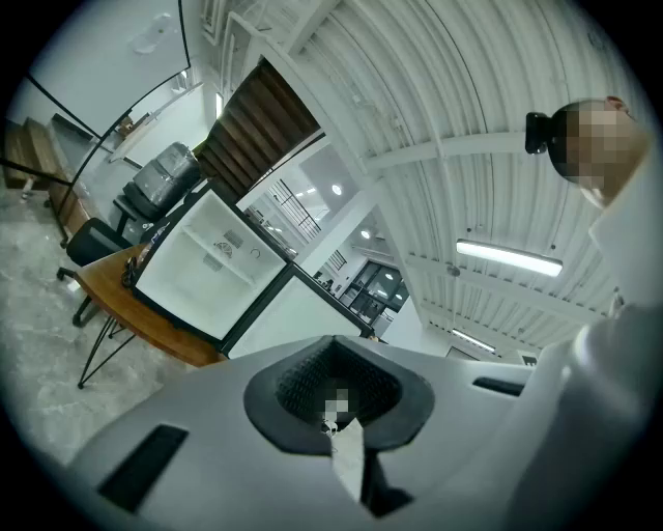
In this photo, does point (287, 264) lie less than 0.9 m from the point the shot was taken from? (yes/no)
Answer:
yes
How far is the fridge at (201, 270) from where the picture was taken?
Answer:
0.58 m
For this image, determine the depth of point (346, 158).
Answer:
1.74 m
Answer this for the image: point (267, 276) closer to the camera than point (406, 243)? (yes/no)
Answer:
yes
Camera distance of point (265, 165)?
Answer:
2.30 m
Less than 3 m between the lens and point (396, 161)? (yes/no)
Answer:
yes
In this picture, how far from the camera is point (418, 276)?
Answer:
3.17 m
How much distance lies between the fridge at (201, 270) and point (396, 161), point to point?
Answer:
1.94 m
